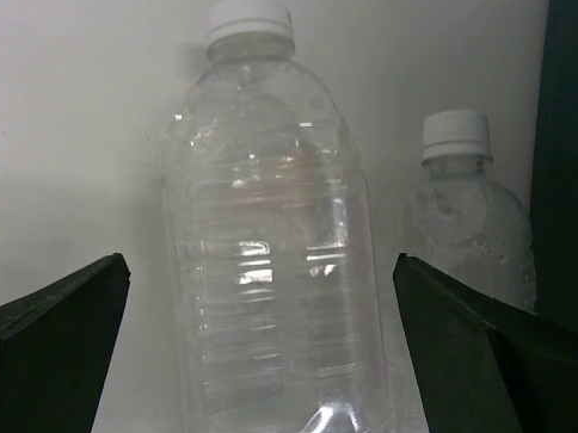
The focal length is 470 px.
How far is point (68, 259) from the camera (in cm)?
23.6
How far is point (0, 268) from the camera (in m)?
0.233
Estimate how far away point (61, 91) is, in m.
0.241
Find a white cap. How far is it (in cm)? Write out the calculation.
Location: (243, 13)
Edge pixels: (210, 22), (289, 15)
Span in pixels = √((289 - 210)² + (22 - 15)²) = 79 px
True span ≈ 3.5 cm
Depth = focal length × true span / span in pixels = 470 × 3.5 / 79 = 20.8 cm
